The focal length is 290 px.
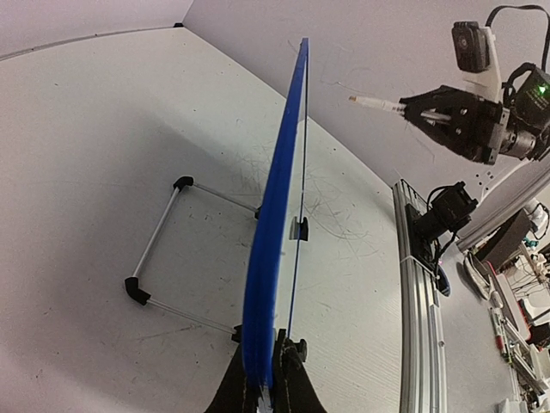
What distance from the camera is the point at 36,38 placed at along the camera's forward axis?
0.32 metres

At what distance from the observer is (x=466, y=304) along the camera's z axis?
0.57 metres

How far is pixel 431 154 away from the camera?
2.236ft

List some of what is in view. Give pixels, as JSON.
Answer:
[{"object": "marker", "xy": [375, 104]}]

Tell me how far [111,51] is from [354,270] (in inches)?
21.16

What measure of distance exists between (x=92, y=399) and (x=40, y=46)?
509mm

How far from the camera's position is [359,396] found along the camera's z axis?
26.6 centimetres

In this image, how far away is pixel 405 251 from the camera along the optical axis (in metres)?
0.53

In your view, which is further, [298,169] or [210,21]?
[210,21]

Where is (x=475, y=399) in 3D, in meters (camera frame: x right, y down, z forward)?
(0.393, 0.374, 0.365)

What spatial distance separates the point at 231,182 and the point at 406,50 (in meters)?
0.54

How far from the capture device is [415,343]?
35.8cm

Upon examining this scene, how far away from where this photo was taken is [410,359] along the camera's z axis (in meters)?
0.34

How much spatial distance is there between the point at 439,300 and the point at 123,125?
624mm

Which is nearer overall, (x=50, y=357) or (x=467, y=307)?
(x=50, y=357)

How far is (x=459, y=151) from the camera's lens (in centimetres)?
26.0

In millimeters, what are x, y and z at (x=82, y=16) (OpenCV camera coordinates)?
(-334, -333, 383)

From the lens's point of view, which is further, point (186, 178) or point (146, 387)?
point (186, 178)
